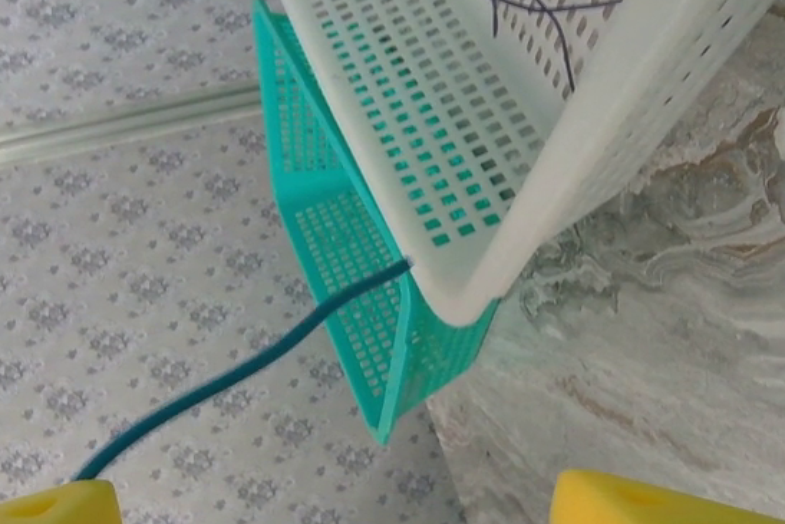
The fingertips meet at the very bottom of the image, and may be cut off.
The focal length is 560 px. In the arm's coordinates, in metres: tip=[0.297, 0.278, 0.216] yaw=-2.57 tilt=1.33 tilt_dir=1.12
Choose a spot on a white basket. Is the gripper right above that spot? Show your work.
White basket: pixel (465, 127)
Going straight down, the gripper lands: right of the picture
Gap right in the picture ≈ -0.198 m
Gap up in the picture ≈ -0.112 m
Picture right, in the arm's axes = (cos(yaw), sin(yaw)) = (cos(-2.57), sin(-2.57)) = (-0.841, -0.541)
Picture up, in the arm's axes = (-sin(yaw), cos(yaw)) = (0.541, -0.841)
Move = gap right · picture right + gap up · picture up = -0.198 · (-0.841, -0.541) + (-0.112) · (0.541, -0.841) = (0.106, 0.201) m
New position = tip + move = (0.297, 0.278) + (0.106, 0.201) = (0.403, 0.479) m
Distance to move = √(0.106² + 0.201²) = 0.227 m
Lined up (within 0.02 m)? 0.227 ≥ 0.02, so no
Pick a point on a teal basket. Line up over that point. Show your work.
Teal basket: pixel (399, 352)
Going straight down, the gripper lands: right of the picture
Gap right in the picture ≈ -0.128 m
Gap up in the picture ≈ -0.222 m
Picture right, in the arm's axes = (cos(yaw), sin(yaw)) = (cos(-2.57), sin(-2.57)) = (-0.841, -0.541)
Picture up, in the arm's axes = (-sin(yaw), cos(yaw)) = (0.541, -0.841)
Move = gap right · picture right + gap up · picture up = -0.128 · (-0.841, -0.541) + (-0.222) · (0.541, -0.841) = (-0.012, 0.256) m
New position = tip + move = (0.297, 0.278) + (-0.012, 0.256) = (0.285, 0.534) m
Distance to move = √((-0.012)² + 0.256²) = 0.256 m
Lined up to begin with (within 0.02 m)? 0.256 ≥ 0.02, so no
